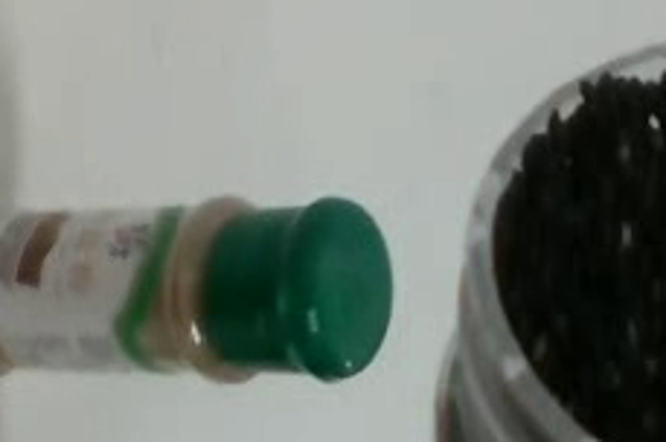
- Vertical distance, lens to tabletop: 28 cm
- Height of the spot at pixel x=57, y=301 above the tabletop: 4 cm
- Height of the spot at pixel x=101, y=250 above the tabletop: 5 cm
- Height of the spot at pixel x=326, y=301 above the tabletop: 10 cm
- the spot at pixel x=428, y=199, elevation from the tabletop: 0 cm
